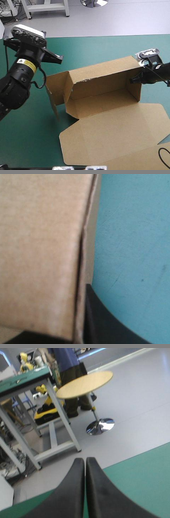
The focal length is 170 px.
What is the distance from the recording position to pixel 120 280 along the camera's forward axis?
275 millimetres

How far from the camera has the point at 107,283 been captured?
0.903ft

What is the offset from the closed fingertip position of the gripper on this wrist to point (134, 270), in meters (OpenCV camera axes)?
(0.081, -0.008, 0.152)

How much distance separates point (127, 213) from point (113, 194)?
4.4 cm

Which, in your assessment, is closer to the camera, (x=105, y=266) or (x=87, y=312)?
(x=87, y=312)

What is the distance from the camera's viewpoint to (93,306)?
9.1 cm

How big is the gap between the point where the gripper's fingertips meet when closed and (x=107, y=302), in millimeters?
157

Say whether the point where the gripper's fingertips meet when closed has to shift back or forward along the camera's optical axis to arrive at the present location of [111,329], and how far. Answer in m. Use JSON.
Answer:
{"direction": "back", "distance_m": 0.053}

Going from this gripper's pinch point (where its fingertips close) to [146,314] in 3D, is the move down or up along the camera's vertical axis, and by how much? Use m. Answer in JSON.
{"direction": "down", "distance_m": 0.054}

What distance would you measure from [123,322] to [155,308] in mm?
51

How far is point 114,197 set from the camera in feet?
0.98

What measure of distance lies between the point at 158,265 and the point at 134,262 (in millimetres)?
35

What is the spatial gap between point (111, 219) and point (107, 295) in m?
0.12

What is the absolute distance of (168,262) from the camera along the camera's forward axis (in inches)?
10.82

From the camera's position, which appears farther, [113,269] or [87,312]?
[113,269]

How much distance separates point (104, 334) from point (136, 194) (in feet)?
0.92

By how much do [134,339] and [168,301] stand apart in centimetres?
22.8

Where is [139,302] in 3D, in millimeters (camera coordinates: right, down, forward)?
(80, 63, 267)

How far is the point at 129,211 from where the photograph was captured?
29.3 centimetres

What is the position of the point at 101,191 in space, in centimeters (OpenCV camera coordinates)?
(2.9, -11.7, 30.3)

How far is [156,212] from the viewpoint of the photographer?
0.29 metres

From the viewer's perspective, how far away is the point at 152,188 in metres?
0.30

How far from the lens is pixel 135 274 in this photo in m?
0.28

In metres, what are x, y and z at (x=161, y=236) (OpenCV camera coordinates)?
(0.119, -0.036, 0.283)

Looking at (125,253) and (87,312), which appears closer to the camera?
(87,312)
